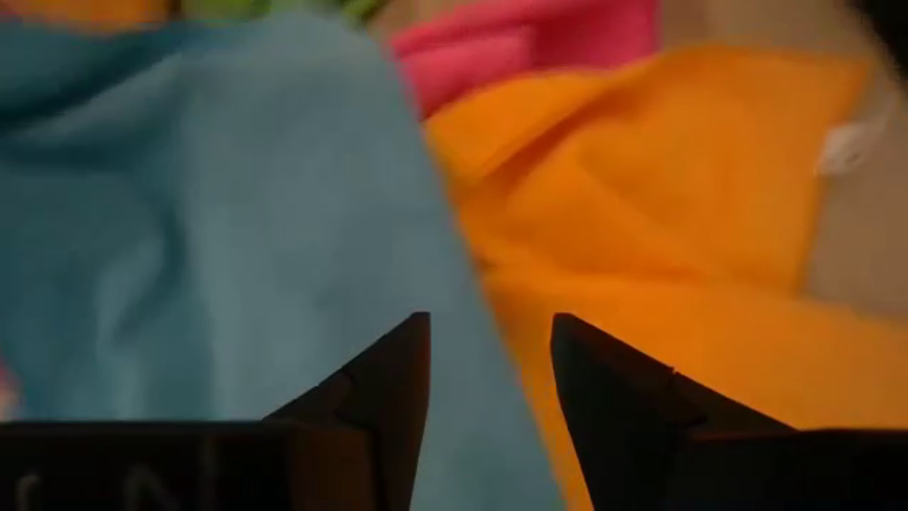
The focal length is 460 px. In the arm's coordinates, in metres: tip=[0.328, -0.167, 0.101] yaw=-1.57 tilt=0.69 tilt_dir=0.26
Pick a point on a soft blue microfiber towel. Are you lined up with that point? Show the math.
Soft blue microfiber towel: pixel (229, 234)
Spot straight below the gripper: (525, 369)
Error right in the picture ≈ -0.106 m
Error up in the picture ≈ 0.047 m
Picture right, in the arm's axes = (cos(yaw), sin(yaw)) = (cos(-1.57), sin(-1.57)) = (0.001, -1.000)
Picture up, in the arm's axes = (-sin(yaw), cos(yaw)) = (1.000, 0.001)
Move = error right × picture right + error up × picture up = -0.106 × (0.001, -1.000) + 0.047 × (1.000, 0.001) = (0.047, 0.106) m
Goal = tip + move = (0.328, -0.167) + (0.047, 0.106) = (0.375, -0.061) m
Distance to move = √(0.047² + 0.106²) = 0.116 m
Lined up (within 0.02 m)? 0.116 ≥ 0.02, so no
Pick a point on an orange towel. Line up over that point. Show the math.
Orange towel: pixel (634, 183)
Spot straight below the gripper: (525, 369)
Error right in the picture ≈ 0.050 m
Error up in the picture ≈ 0.075 m
Picture right, in the arm's axes = (cos(yaw), sin(yaw)) = (cos(-1.57), sin(-1.57)) = (0.001, -1.000)
Picture up, in the arm's axes = (-sin(yaw), cos(yaw)) = (1.000, 0.001)
Move = error right × picture right + error up × picture up = 0.050 × (0.001, -1.000) + 0.075 × (1.000, 0.001) = (0.075, -0.050) m
Goal = tip + move = (0.328, -0.167) + (0.075, -0.050) = (0.403, -0.217) m
Distance to move = √(0.075² + (-0.050)²) = 0.090 m
Lined up already (within 0.02 m)? 0.090 ≥ 0.02, so no
